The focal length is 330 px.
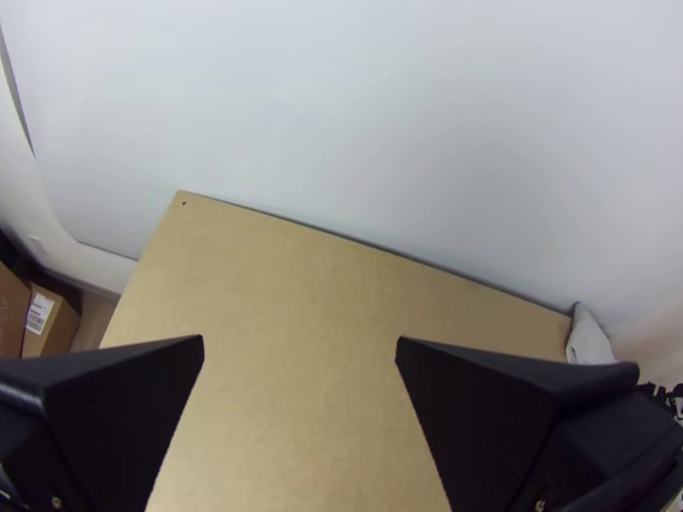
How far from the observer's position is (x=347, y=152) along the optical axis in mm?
458

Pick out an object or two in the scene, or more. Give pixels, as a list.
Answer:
- t-shirt (587,339)

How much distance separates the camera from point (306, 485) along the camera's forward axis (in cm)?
35.4

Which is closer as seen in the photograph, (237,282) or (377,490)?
(377,490)

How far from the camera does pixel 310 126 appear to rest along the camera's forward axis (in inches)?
16.77

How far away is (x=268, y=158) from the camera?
0.477 meters

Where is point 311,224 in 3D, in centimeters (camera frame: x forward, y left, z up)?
(59.5, 5.4, 5.8)

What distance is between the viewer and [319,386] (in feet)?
1.431

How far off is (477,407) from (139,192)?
26.64 inches

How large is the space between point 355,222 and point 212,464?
446 mm

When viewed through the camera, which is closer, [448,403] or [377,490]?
[448,403]

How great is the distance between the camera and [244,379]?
1.336 feet

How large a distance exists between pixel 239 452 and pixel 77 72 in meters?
0.624

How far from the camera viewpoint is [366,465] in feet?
1.287

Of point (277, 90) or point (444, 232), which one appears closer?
point (277, 90)

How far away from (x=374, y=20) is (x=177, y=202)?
1.413 ft

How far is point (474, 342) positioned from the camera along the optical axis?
0.563m

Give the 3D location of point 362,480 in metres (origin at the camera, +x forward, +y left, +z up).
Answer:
(0.378, -0.040, -0.310)
